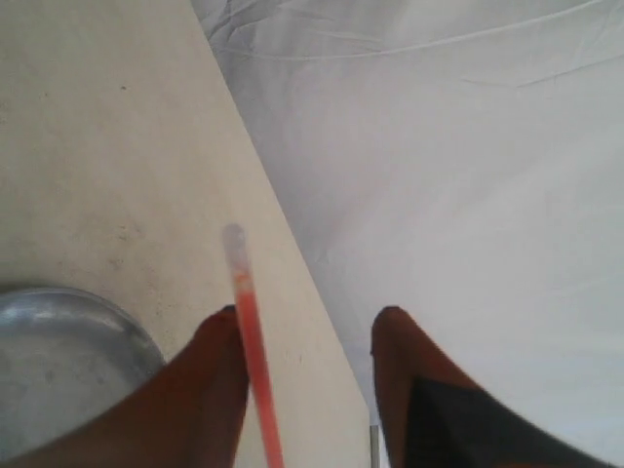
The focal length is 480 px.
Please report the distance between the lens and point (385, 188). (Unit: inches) 34.0
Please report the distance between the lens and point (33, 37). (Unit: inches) 12.5
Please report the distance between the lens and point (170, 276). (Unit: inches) 16.4
